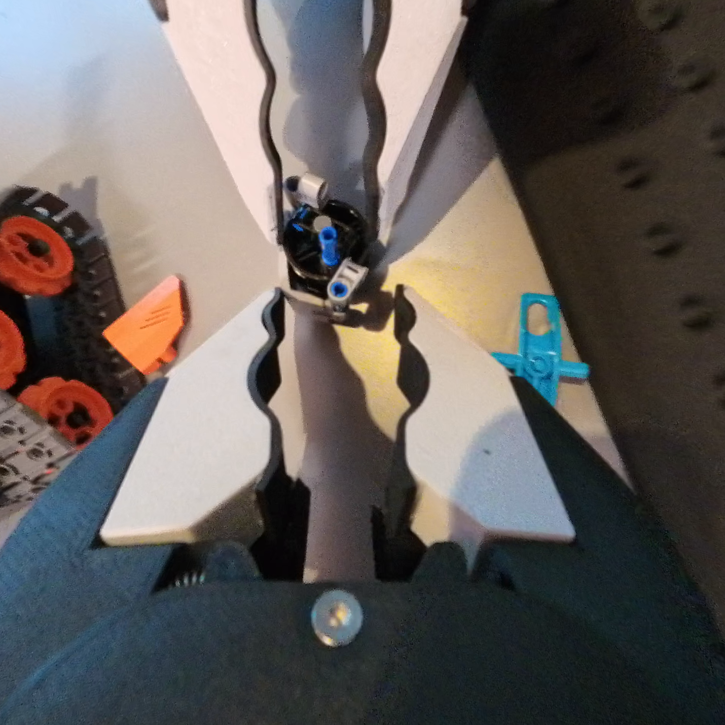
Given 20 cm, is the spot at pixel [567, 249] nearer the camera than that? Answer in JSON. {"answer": true}
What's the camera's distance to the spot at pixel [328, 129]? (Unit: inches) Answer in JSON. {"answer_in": 6.5}
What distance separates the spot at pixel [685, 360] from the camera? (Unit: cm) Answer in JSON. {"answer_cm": 11.5}
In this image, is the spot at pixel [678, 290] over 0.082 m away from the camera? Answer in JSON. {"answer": true}
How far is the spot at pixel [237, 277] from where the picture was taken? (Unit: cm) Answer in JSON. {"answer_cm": 17.2}
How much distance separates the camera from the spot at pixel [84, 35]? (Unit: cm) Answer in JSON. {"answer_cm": 20.6}
